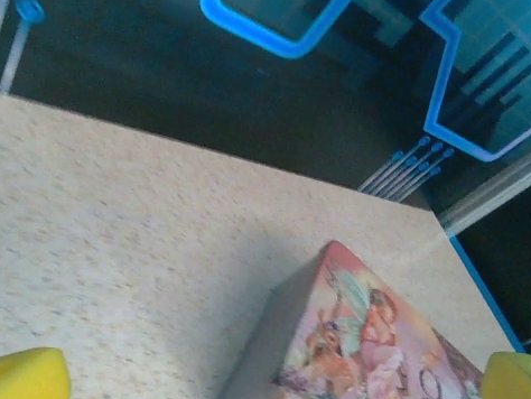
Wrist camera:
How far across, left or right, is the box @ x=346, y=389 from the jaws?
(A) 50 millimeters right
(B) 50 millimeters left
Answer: A
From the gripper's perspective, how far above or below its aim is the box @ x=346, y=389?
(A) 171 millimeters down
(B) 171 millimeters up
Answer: A
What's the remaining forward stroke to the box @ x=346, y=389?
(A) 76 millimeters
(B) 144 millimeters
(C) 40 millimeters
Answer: B
